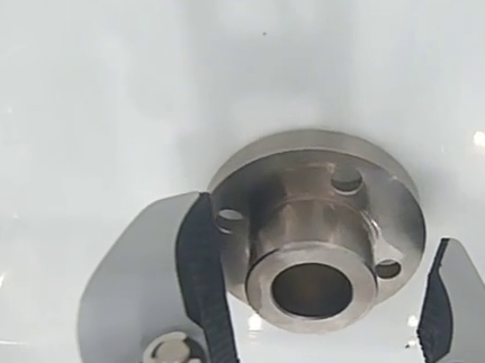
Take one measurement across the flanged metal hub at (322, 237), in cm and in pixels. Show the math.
Physical size ~ 4.8 cm
Edge pixels: (300, 129), (341, 329)
Size in the image = sqrt((341 - 300)**2 + (329 - 129)**2) = 204 px
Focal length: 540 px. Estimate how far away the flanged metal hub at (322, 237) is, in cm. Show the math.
Depth = focal length * physical size / size in the image = 540 * 4.8 / 204 = 12.7 cm
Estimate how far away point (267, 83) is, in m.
0.114
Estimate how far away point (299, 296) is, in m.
0.127
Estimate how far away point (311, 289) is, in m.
0.126
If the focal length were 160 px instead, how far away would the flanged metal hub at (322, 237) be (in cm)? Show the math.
Depth = focal length * physical size / size in the image = 160 * 4.8 / 204 = 3.8 cm
